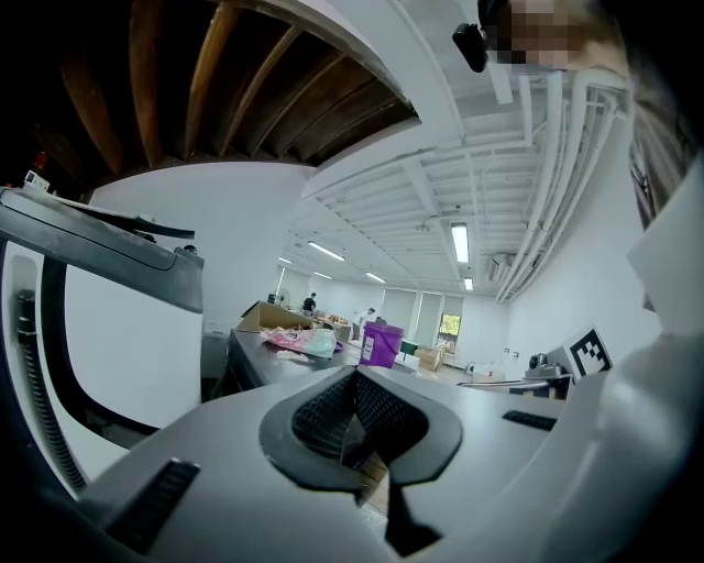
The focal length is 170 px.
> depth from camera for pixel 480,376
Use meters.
Approximately 3.152 m.
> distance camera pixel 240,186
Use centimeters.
Maybe 114.8 cm.
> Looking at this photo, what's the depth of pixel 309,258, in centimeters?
Depth: 455.3 cm.
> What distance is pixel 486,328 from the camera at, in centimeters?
About 386.2 cm from the camera.
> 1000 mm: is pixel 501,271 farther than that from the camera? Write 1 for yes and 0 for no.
1
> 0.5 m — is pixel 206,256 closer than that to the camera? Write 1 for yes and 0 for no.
0
